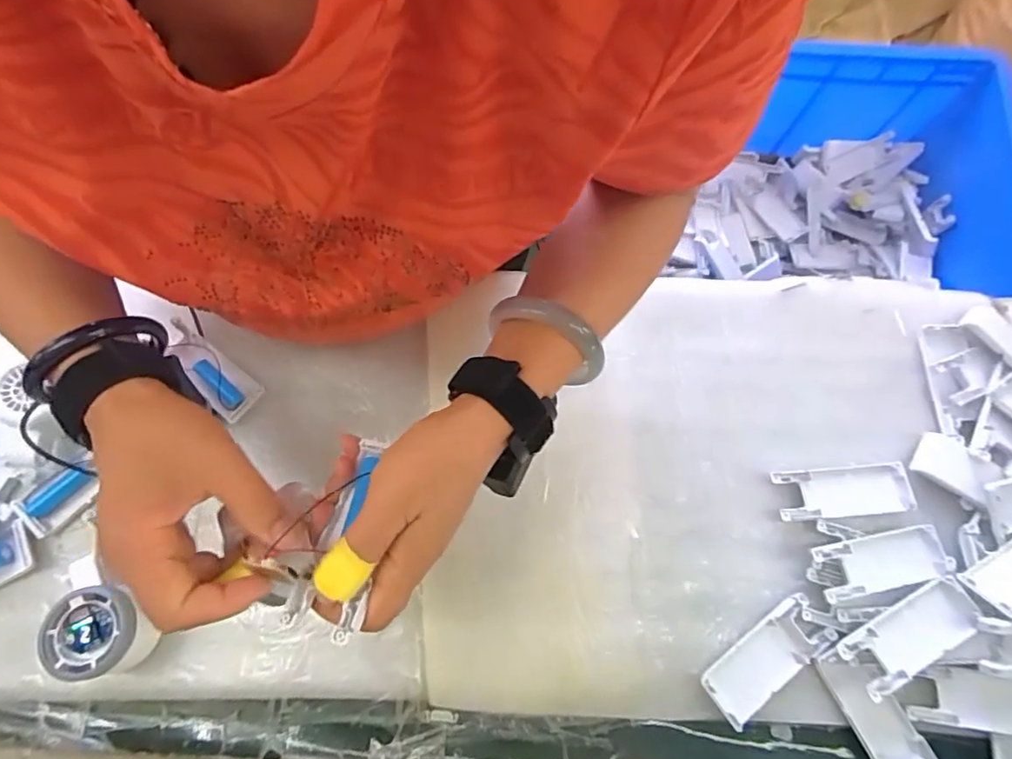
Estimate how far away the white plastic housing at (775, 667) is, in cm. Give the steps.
Edges: (723, 715), (829, 613)
Physical size ≈ 11.0 cm
Size in the image = sqrt((829 - 723)^2 + (715 - 613)^2) = 147 px
Focal length ≈ 550 px
Distance = focal length * physical size / size in the image = 550 * 11.0 / 147 = 41.2 cm
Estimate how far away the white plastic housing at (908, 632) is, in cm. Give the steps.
Edges: (842, 660), (956, 580)
Physical size ≈ 10.3 cm
Size in the image = sqrt((956 - 842)^2 + (660 - 580)^2) = 139 px
Distance = focal length * physical size / size in the image = 550 * 10.3 / 139 = 40.8 cm
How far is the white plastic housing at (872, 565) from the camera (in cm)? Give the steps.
Edges: (806, 577), (943, 549)
Physical size ≈ 10.8 cm
Size in the image = sqrt((943 - 806)^2 + (577 - 549)^2) = 140 px
Distance = focal length * physical size / size in the image = 550 * 10.8 / 140 = 42.4 cm
